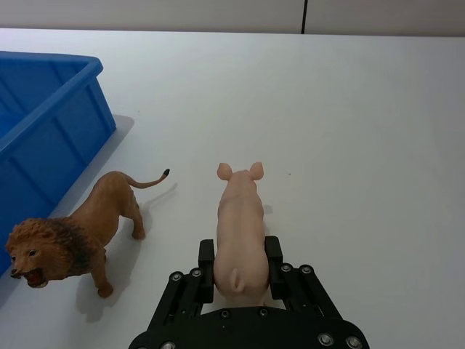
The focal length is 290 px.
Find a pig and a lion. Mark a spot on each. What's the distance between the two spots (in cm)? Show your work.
Pig: pixel (240, 218), depth ≈ 16.2 cm
Lion: pixel (88, 233), depth ≈ 15.7 cm
Gap in the image plane ≈ 8.4 cm
Depth gap = 16.2 - 15.7 = 0.5 cm
Distance = √(gap in the image plane² + depth gap²) = √(8.4² + 0.5²) = 8.4 cm
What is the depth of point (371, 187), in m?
0.23
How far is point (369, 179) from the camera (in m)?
0.23
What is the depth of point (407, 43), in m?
0.38
